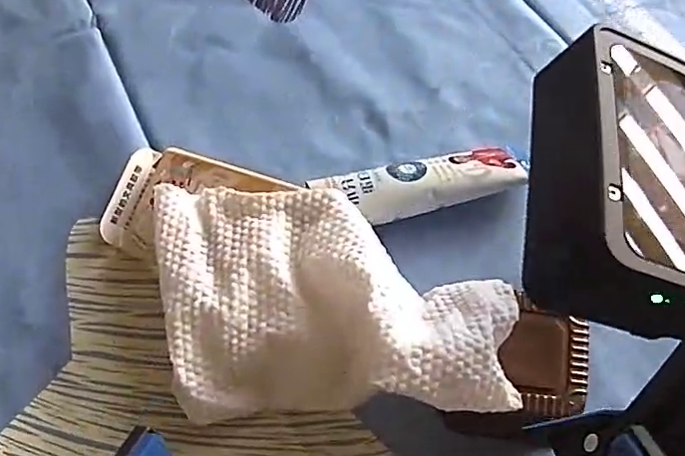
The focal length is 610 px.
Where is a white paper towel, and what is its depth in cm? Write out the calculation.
Location: (285, 303)
Edge pixels: (333, 190), (341, 408)
Apparent size = sqrt((341 - 333)^2 + (408 - 190)^2) = 218 px
Actual size ≈ 9.1 cm
Distance from the camera = focal length * actual size / apparent size = 610 * 9.1 / 218 = 25.5 cm
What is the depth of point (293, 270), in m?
0.239
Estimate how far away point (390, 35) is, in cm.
36.1
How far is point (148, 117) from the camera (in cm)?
32.6
